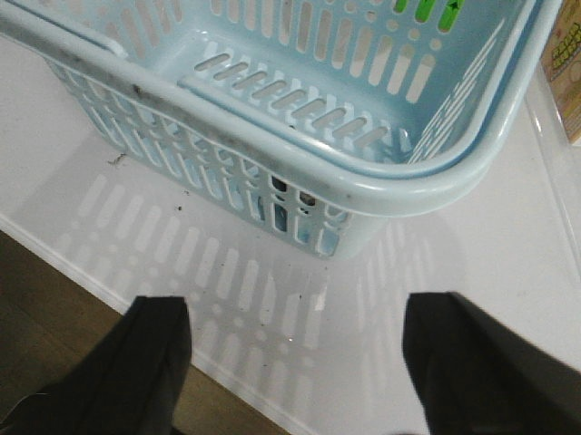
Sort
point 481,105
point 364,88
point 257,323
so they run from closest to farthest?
point 481,105 → point 257,323 → point 364,88

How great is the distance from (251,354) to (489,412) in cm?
27.7

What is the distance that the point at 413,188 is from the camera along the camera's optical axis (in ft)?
0.606

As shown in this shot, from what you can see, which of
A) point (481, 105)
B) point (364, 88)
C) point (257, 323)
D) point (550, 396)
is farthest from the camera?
point (364, 88)

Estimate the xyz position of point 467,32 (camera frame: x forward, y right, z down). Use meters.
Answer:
(0.324, 0.130, -0.126)

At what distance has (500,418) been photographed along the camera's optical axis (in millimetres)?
72

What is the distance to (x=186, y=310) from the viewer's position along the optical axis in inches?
4.24

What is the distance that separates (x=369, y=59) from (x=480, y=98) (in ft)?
0.647

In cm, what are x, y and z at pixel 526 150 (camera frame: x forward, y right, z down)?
(42.3, 22.4, -5.3)

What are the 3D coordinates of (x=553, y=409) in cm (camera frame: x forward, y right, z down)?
(6.6, 3.9, 3.0)

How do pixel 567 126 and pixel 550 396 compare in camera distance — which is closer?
pixel 550 396

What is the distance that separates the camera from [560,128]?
1.422ft

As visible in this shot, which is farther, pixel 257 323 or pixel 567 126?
pixel 567 126

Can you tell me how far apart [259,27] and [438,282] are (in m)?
0.284

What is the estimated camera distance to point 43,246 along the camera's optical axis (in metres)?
0.362

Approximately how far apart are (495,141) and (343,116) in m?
0.235

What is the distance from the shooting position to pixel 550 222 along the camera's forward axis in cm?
39.1

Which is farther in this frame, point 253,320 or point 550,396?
point 253,320

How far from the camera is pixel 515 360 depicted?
0.259ft

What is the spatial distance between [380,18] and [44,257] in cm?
32.8

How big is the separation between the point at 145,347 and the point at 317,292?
0.273 m

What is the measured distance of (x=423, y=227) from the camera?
15.07 inches

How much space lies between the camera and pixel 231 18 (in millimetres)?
438
